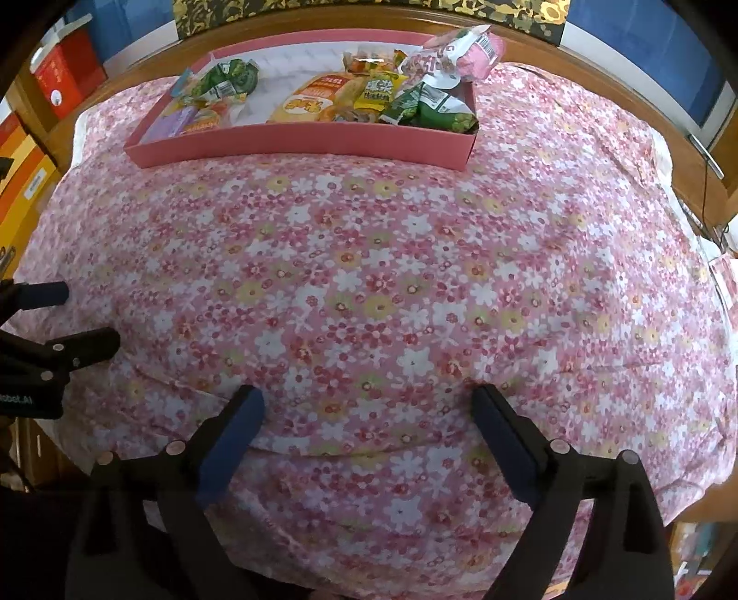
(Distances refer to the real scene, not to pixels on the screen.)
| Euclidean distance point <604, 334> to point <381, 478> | 0.132 m. |
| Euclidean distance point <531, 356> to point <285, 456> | 0.110 m. |
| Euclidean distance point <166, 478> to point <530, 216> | 0.196 m. |
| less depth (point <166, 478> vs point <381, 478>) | Point <166, 478>. |
